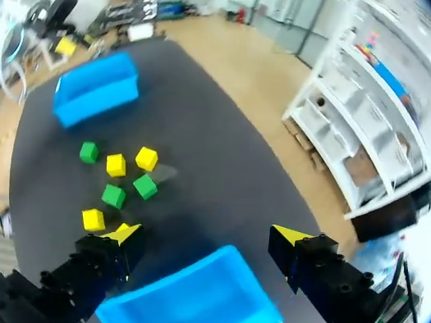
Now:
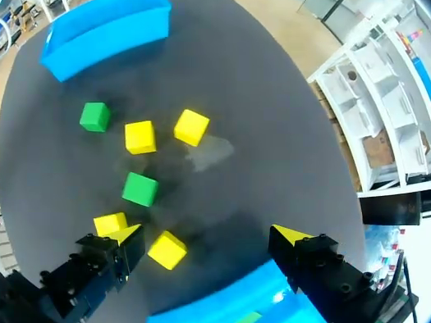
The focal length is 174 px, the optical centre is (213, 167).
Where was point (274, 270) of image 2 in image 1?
[209, 260]
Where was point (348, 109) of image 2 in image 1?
[324, 136]
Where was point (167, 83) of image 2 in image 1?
[136, 131]
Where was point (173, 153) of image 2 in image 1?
[136, 176]
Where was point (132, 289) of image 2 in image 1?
hidden
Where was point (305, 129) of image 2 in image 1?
[238, 153]
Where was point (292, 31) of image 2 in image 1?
[267, 72]
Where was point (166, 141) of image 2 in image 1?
[132, 168]
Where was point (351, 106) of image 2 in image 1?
[326, 132]
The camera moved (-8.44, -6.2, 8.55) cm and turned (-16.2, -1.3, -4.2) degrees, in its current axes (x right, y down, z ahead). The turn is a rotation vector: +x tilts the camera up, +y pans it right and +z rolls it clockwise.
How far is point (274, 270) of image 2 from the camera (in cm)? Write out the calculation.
Same point in image 1: (209, 260)
Lens distortion: too large to triangulate
Estimated depth ≈ 18.0 cm
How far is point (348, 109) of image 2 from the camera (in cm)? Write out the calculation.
Same point in image 1: (324, 136)
Lens distortion: too large to triangulate
Estimated depth ≈ 102.3 cm
